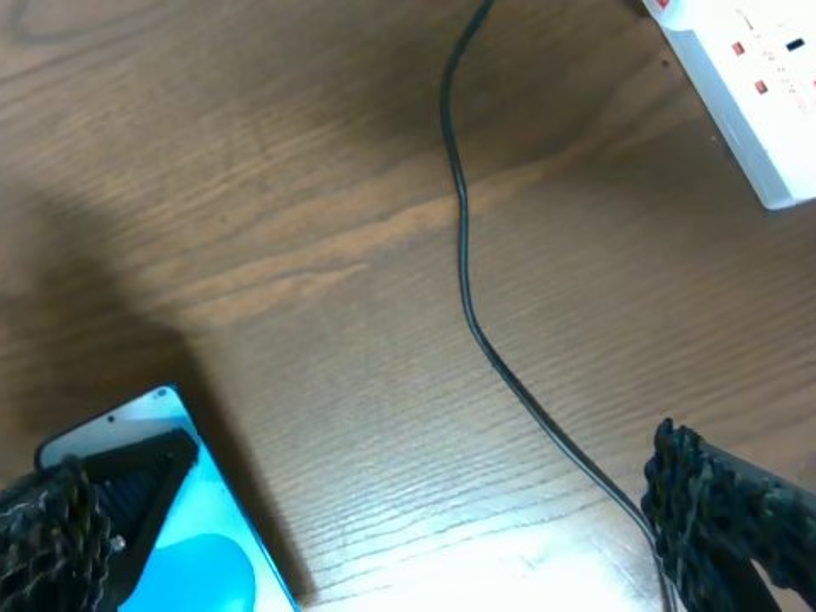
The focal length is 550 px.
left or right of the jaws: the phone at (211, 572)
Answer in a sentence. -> The side of the gripper that the phone at (211, 572) is on is the left.
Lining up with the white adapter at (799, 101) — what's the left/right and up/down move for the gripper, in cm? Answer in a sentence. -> Before approaching the white adapter at (799, 101), the arm must first move 21.0 centimeters right and 5.1 centimeters up.
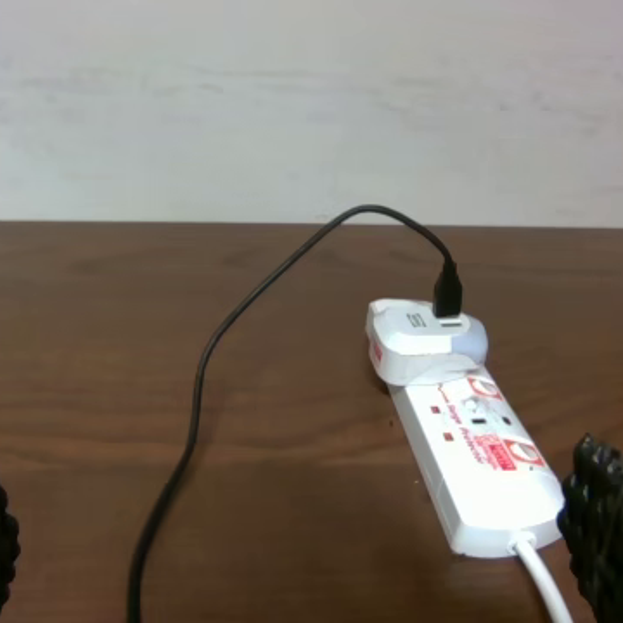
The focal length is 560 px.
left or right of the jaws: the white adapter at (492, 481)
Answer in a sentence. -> The side of the gripper that the white adapter at (492, 481) is on is the right.
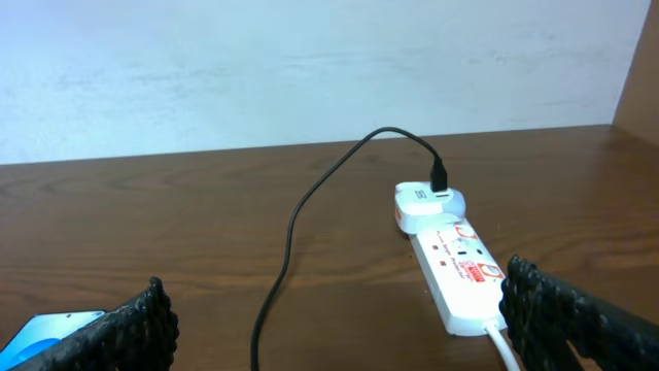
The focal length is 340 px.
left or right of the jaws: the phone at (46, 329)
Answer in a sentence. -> The side of the gripper that the phone at (46, 329) is on is the left.
